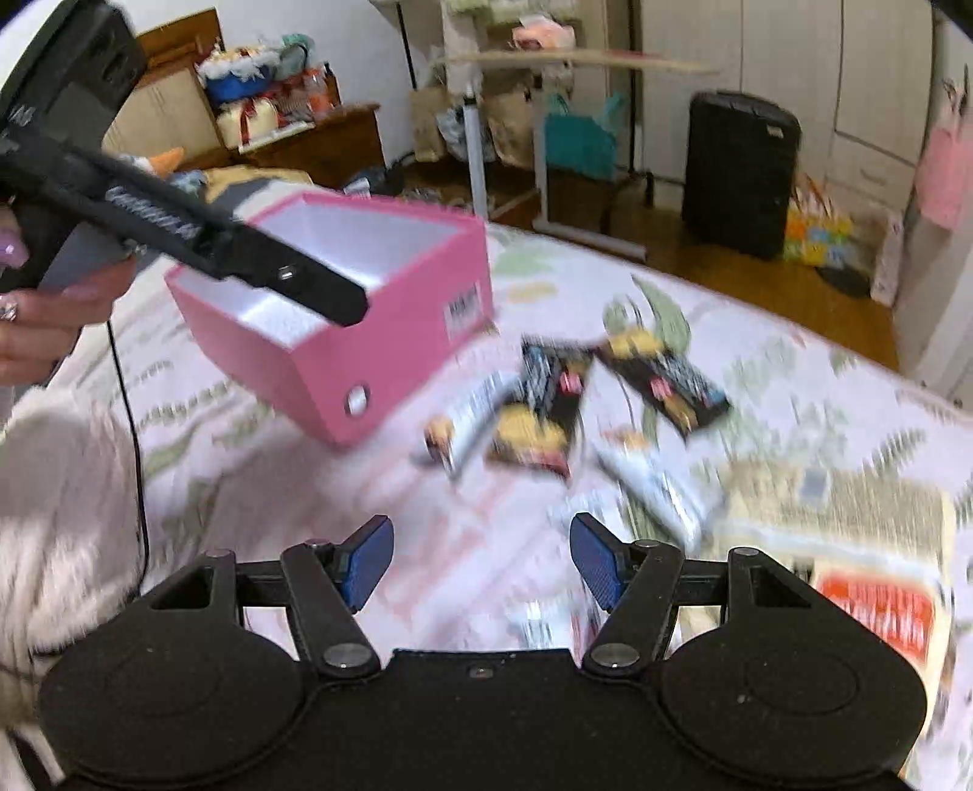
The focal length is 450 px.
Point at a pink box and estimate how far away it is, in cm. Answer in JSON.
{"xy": [387, 245], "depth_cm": 46.5}
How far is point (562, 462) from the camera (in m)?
0.304
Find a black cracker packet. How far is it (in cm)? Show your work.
Location: (539, 418)
Opposite edges: (511, 397), (579, 414)
Span in pixels = sqrt((579 - 511)**2 + (414 - 397)**2) = 70 px
Real span ~ 5.4 cm
Distance from the camera = focal length * real span / span in pixels = 450 * 5.4 / 70 = 34.7 cm
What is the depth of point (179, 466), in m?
0.347
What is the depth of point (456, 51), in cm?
109.8
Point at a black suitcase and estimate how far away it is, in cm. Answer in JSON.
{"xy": [745, 141], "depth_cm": 102.7}
